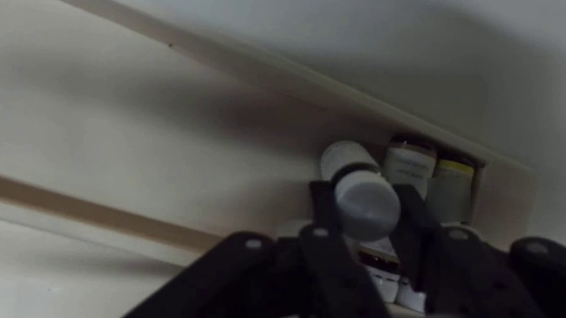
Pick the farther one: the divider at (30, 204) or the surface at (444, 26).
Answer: The surface at (444, 26) is farther.
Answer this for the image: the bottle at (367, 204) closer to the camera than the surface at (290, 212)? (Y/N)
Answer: Y.
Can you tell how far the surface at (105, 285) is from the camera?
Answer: Looks like 19 cm.
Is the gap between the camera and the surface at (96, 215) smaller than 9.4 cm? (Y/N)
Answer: N.
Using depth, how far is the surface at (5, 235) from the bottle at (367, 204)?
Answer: Just about 14 cm.
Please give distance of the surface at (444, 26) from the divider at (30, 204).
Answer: 22 cm
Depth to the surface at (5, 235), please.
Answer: 18 cm.
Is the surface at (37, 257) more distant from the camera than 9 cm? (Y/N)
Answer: Y.
